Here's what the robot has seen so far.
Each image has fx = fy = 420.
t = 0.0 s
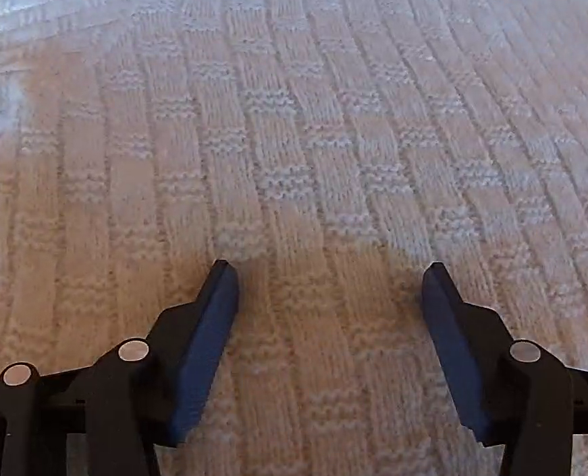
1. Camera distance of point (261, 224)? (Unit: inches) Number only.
5.1
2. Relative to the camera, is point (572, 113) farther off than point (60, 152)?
yes
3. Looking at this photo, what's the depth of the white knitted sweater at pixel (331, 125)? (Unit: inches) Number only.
5.9
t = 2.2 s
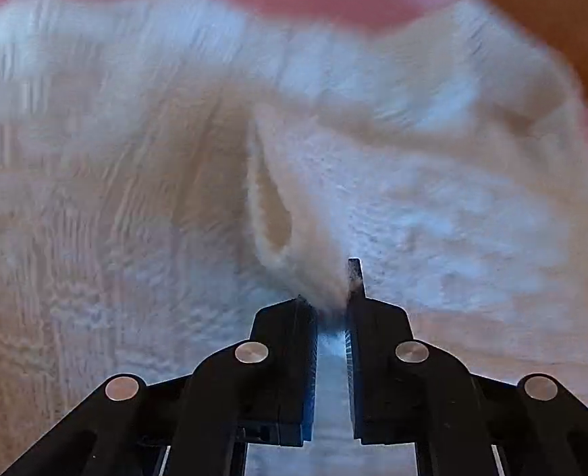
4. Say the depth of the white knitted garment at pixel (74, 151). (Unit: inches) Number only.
4.9
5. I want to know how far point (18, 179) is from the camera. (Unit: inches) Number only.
4.5
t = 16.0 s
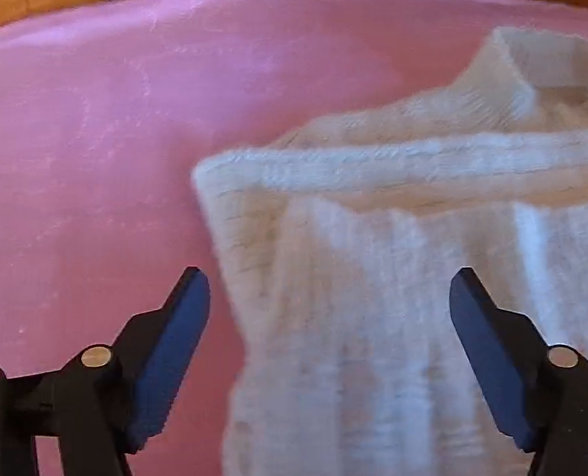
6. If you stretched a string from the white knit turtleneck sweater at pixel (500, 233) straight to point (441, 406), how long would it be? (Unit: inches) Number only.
3.5
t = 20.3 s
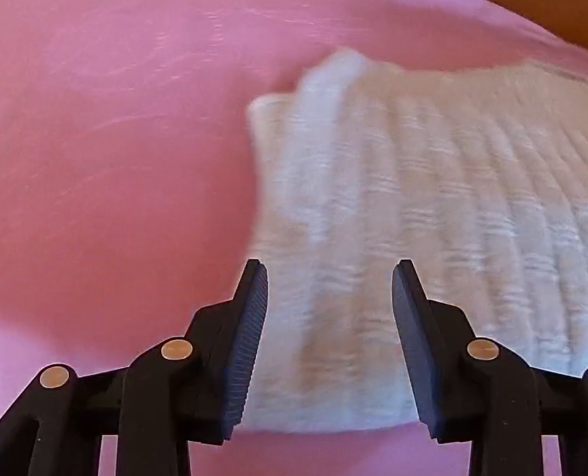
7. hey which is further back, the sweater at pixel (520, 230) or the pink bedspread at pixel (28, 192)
pink bedspread
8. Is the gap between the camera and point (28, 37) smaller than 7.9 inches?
no
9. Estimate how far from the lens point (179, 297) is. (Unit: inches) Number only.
7.0
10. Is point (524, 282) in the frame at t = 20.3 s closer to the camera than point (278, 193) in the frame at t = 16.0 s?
yes
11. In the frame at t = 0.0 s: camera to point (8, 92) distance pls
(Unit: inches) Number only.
5.5
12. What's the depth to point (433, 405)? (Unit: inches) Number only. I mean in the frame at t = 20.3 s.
2.7
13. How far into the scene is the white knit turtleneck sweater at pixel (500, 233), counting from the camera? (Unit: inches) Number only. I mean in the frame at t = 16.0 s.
7.1
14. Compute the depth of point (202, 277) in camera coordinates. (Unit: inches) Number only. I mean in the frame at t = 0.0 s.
4.8
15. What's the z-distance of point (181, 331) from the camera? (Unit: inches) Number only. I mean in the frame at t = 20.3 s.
6.5
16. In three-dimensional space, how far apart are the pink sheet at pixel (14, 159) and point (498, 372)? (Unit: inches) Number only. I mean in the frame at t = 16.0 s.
13.1
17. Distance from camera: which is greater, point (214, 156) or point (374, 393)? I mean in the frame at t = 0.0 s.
point (214, 156)
